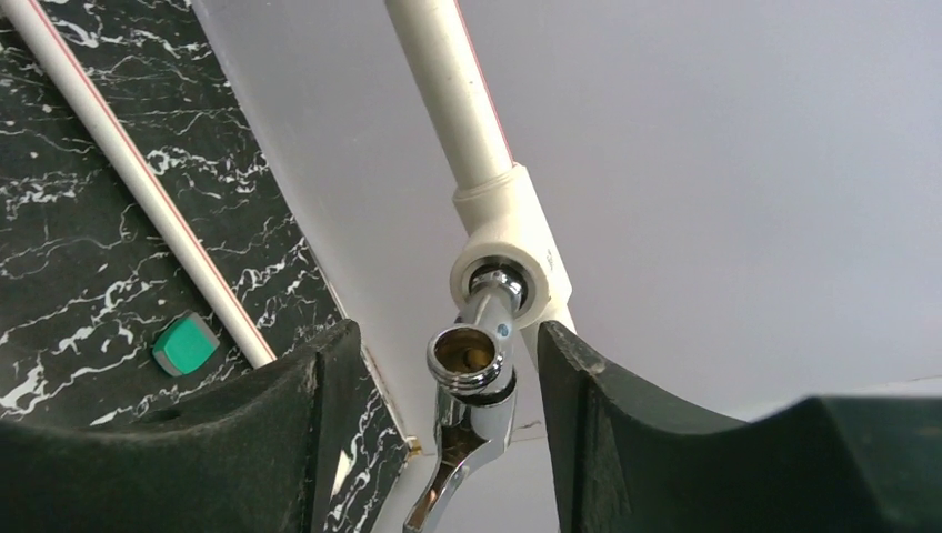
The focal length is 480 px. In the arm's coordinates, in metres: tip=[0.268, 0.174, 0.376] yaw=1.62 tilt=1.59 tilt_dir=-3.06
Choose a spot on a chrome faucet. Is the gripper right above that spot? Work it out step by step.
Chrome faucet: pixel (469, 350)
Going straight down, the gripper lands at: (446, 328)
Error right in the picture ≈ -0.003 m
Error up in the picture ≈ -0.012 m
Picture right, in the arm's axes = (cos(yaw), sin(yaw)) = (cos(1.62), sin(1.62)) = (-0.049, 0.999)
Picture up, in the arm's axes = (-sin(yaw), cos(yaw)) = (-0.999, -0.049)
Move = error right * picture right + error up * picture up = -0.003 * (-0.049, 0.999) + (-0.012) * (-0.999, -0.049) = (0.012, -0.002) m
Goal = tip + move = (0.268, 0.174) + (0.012, -0.002) = (0.280, 0.172) m
Length of the move = sqrt(0.012^2 + (-0.002)^2) = 0.012 m
Lined up (within 0.02 m)? 0.012 < 0.02, so yes
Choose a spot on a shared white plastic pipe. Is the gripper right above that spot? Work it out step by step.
Shared white plastic pipe: pixel (499, 208)
Going straight down, the gripper lands at: (446, 328)
Error right in the picture ≈ 0.010 m
Error up in the picture ≈ 0.059 m
Picture right, in the arm's axes = (cos(yaw), sin(yaw)) = (cos(1.62), sin(1.62)) = (-0.049, 0.999)
Picture up, in the arm's axes = (-sin(yaw), cos(yaw)) = (-0.999, -0.049)
Move = error right * picture right + error up * picture up = 0.010 * (-0.049, 0.999) + 0.059 * (-0.999, -0.049) = (-0.059, 0.007) m
Goal = tip + move = (0.268, 0.174) + (-0.059, 0.007) = (0.209, 0.181) m
Length of the move = sqrt((-0.059)^2 + 0.007^2) = 0.059 m
Lined up (within 0.02 m)? 0.059 >= 0.02, so no
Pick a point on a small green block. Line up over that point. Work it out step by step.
Small green block: pixel (188, 343)
Going straight down, the gripper lands at: (446, 328)
Error right in the picture ≈ 0.126 m (as if seen from straight overhead; perspective puts the point's pixel left of the landing spot)
Error up in the picture ≈ 0.169 m (as if seen from straight overhead; perspective puts the point's pixel below the landing spot)
Picture right, in the arm's axes = (cos(yaw), sin(yaw)) = (cos(1.62), sin(1.62)) = (-0.049, 0.999)
Picture up, in the arm's axes = (-sin(yaw), cos(yaw)) = (-0.999, -0.049)
Move = error right * picture right + error up * picture up = 0.126 * (-0.049, 0.999) + 0.169 * (-0.999, -0.049) = (-0.175, 0.118) m
Goal = tip + move = (0.268, 0.174) + (-0.175, 0.118) = (0.093, 0.292) m
Length of the move = sqrt((-0.175)^2 + 0.118^2) = 0.211 m
Lined up already (within 0.02 m)? 0.211 >= 0.02, so no
